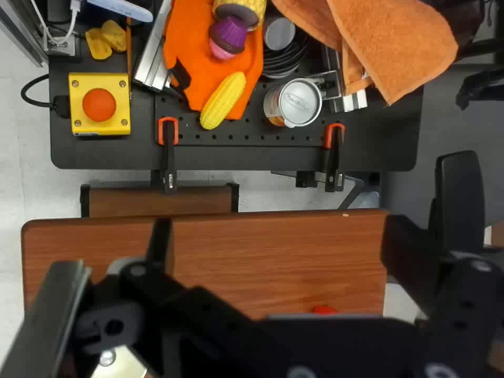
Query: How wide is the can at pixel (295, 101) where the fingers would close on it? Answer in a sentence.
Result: The breadth of the can at pixel (295, 101) is about 8.5 cm.
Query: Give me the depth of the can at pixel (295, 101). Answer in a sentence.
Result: The distance from the camera to the can at pixel (295, 101) is 53.9 cm.
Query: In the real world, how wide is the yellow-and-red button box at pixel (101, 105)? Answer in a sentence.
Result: The true width of the yellow-and-red button box at pixel (101, 105) is 7.6 cm.
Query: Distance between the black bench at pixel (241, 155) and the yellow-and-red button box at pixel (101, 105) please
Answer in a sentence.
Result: The yellow-and-red button box at pixel (101, 105) lies at a distance from the black bench at pixel (241, 155) of about 22.3 cm.
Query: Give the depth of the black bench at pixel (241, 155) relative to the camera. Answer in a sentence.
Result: The distance from the camera to the black bench at pixel (241, 155) is 59.8 cm.
